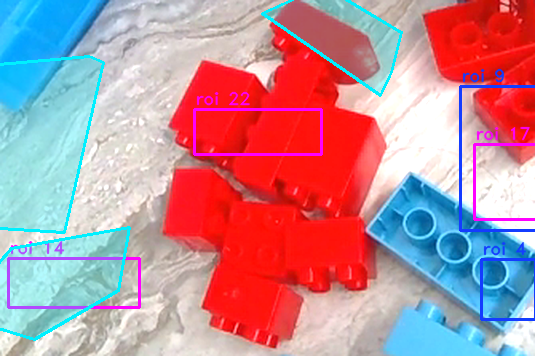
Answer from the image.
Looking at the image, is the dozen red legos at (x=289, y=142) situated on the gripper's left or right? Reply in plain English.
That's right.
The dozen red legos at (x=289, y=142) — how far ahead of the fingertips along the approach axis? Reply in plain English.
Around 176 mm forward.
